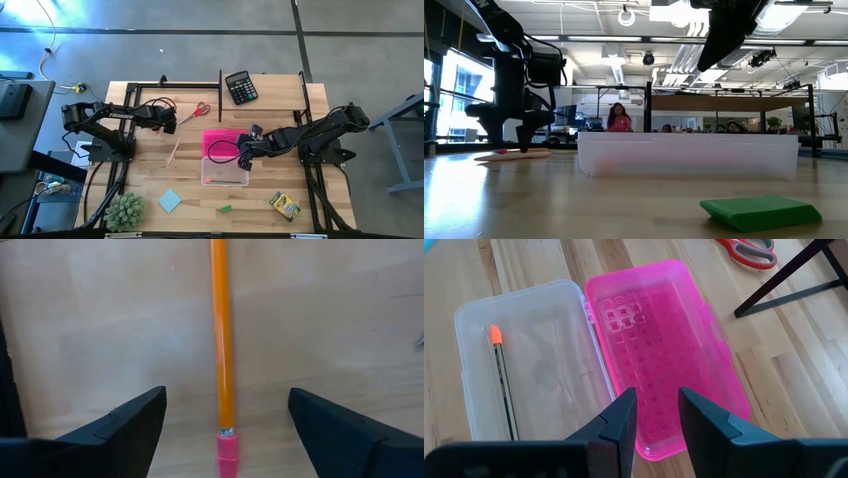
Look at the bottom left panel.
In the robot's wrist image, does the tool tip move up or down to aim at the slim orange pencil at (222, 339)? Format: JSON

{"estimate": "up"}

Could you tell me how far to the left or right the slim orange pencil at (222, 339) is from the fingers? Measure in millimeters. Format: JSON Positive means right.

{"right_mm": -6}

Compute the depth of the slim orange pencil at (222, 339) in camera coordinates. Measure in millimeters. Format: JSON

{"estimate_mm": 104}

